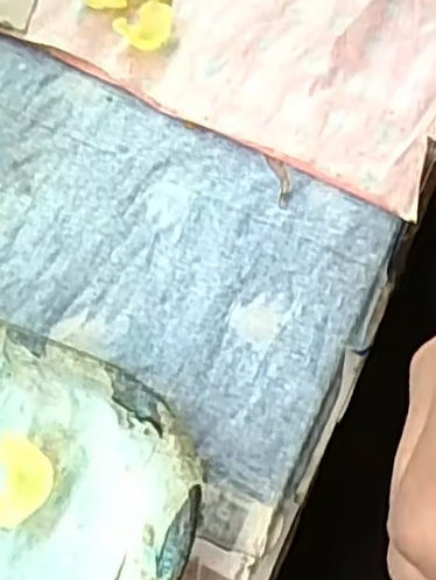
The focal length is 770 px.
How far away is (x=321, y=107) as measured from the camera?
288 millimetres

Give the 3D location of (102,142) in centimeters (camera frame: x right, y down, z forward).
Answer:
(-4.2, -5.4, 28.1)

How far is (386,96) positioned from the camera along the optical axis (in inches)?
11.61

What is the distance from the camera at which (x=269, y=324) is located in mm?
256

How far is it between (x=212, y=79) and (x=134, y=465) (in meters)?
0.148

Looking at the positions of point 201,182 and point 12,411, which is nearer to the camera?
point 12,411

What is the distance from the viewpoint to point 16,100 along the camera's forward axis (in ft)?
0.939

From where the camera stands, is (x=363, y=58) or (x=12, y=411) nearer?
(x=12, y=411)

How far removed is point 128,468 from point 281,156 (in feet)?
0.398

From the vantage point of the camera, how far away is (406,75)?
11.85 inches

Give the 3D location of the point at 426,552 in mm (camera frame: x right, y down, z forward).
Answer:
(46, 58, 173)

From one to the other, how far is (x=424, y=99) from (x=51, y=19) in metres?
0.150

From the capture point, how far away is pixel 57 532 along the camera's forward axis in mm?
230

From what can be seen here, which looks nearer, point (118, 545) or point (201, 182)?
point (118, 545)

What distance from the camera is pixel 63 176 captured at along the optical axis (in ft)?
0.903

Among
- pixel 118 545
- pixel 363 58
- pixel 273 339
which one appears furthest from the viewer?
pixel 363 58

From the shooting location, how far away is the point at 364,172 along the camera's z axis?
0.278m

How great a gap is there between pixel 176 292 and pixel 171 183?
0.138ft

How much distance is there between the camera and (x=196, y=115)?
286 mm

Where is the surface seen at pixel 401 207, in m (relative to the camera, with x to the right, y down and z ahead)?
(0.066, -0.030, 0.272)

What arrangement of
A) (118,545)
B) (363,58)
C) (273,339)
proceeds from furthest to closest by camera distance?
(363,58)
(273,339)
(118,545)

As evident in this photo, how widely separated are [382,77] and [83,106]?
0.118 m
